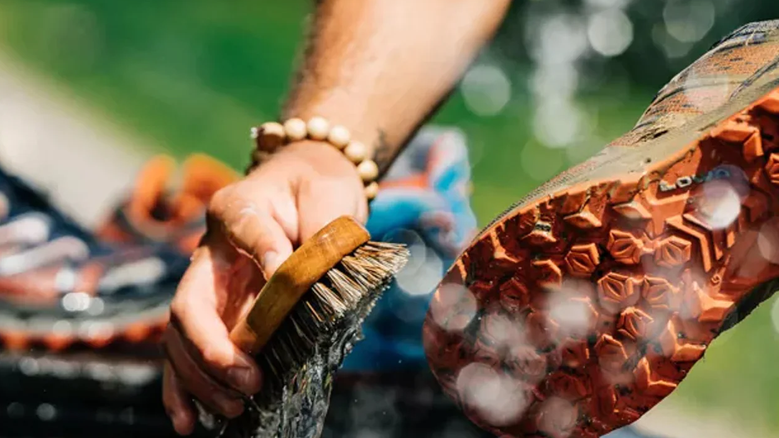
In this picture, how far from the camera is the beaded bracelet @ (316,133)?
About 36.7 inches from the camera.
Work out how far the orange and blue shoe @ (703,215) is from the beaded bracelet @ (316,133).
The distance is about 11.6 inches.
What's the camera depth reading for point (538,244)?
Maybe 28.7 inches.
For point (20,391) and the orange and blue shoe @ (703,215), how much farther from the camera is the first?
17.8 inches, approximately.
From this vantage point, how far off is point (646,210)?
It's 27.8 inches away.
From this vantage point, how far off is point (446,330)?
Close to 30.3 inches.
